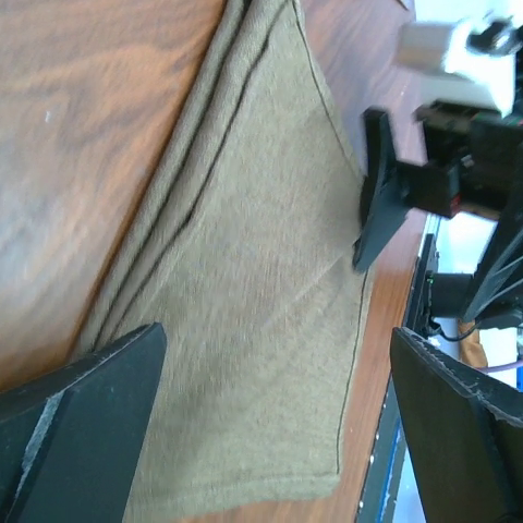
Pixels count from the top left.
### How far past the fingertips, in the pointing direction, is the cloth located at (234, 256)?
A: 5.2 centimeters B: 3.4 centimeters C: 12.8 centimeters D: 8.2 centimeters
A: 5.2 centimeters

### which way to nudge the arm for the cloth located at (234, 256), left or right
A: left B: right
A: left

